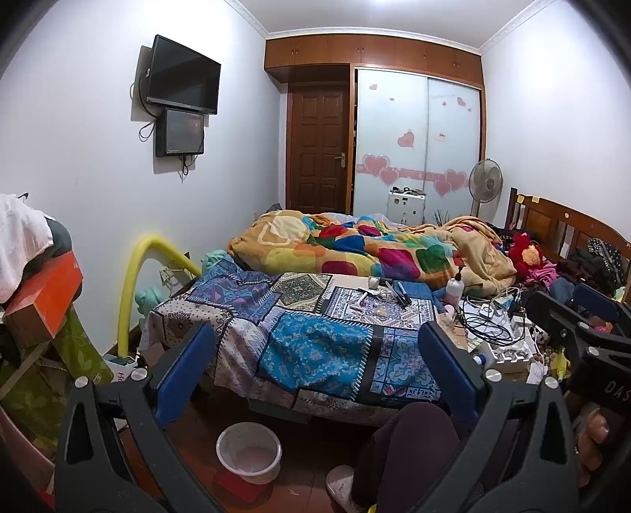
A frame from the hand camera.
Measured point to point, the surface at (445, 88) and the surface at (476, 119) are 0.5 m apart.
Measured in 3D, the distance from the surface at (345, 262) to the surface at (493, 258) is 0.8 m.
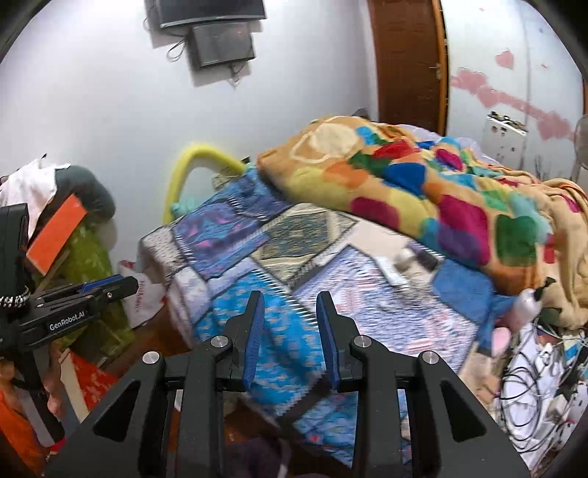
Measured point to point, the surface at (174, 85) and the surface at (312, 90) are 1.2 m apart.
Measured in 3D, the distance from the surface at (451, 366) to the surface at (334, 132) is 0.8 m.
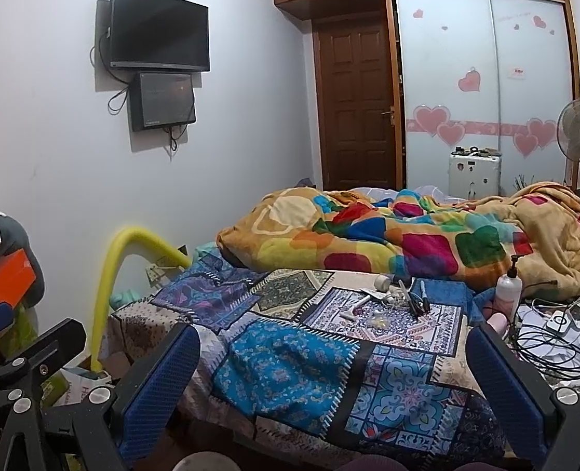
Measured point to point, the surface at (174, 234) and the surface at (294, 48) are 2.3 m apart.
Measured in 3D, the distance from the surface at (154, 312) to the surface at (196, 68) is 1.4 m.
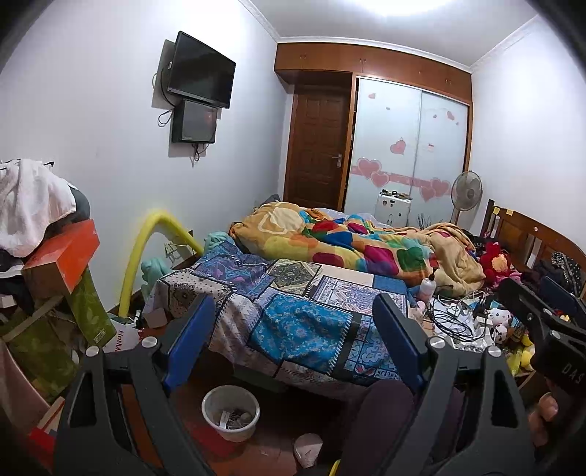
Measured point to point, the surface at (248, 125) and the surface at (382, 243) are 1.9 m apart.
Measured in 3D, the distance from the surface at (284, 315) to the surface at (366, 173) is 2.3 m.
